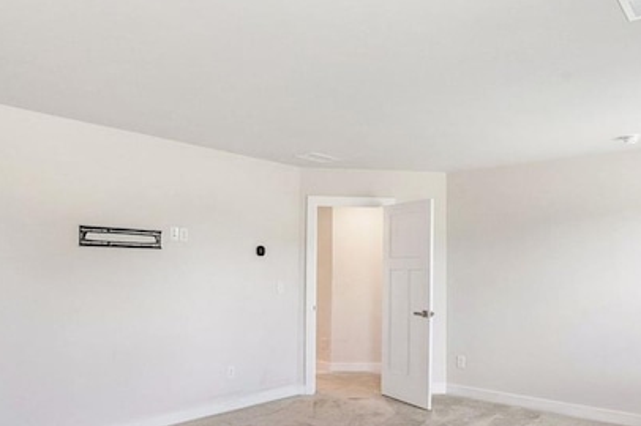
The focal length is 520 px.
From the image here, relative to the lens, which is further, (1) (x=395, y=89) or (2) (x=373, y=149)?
(2) (x=373, y=149)

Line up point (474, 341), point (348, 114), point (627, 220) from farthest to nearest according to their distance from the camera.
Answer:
1. point (474, 341)
2. point (627, 220)
3. point (348, 114)

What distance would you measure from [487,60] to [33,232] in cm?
320

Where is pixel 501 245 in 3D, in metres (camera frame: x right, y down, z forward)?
(1.85, 0.33, 5.11)

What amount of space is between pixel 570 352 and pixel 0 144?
4.83 meters

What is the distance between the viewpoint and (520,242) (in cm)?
498

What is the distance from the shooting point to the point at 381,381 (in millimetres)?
5701

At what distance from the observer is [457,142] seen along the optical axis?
14.0 feet

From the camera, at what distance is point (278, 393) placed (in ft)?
17.0

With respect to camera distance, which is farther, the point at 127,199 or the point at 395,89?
the point at 127,199

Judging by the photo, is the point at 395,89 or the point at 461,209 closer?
the point at 395,89

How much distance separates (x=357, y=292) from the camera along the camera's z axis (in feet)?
22.8

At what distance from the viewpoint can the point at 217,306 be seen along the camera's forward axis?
482 centimetres

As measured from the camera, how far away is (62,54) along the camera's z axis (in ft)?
9.16

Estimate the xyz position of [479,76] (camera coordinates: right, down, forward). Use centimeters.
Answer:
(87, -74, 281)

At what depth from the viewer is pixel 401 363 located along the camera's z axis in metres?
5.14

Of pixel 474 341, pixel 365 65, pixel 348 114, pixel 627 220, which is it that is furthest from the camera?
pixel 474 341

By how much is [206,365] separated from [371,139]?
8.17 feet

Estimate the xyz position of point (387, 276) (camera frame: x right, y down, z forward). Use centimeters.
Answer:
(73, 69, 545)

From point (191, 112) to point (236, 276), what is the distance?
181 centimetres

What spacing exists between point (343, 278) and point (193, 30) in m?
4.95

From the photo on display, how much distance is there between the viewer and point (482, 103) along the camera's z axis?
325cm

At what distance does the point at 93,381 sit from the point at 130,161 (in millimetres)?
1729
